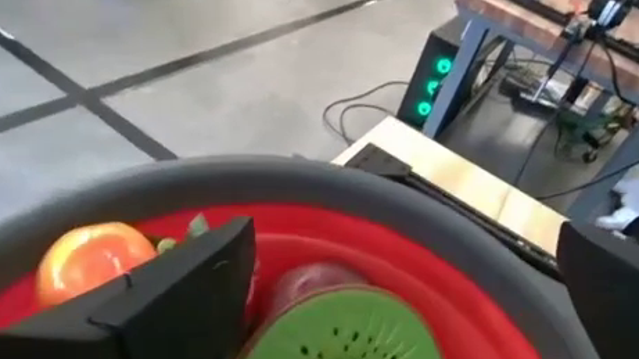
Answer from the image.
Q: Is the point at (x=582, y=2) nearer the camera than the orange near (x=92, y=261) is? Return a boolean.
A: false
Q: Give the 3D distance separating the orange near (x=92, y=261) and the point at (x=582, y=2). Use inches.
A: 71.6 in
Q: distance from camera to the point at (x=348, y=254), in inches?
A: 6.8 in
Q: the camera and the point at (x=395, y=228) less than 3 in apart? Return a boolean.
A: false
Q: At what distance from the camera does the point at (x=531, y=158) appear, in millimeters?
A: 2042 mm
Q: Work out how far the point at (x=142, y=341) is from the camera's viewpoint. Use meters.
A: 0.066 m
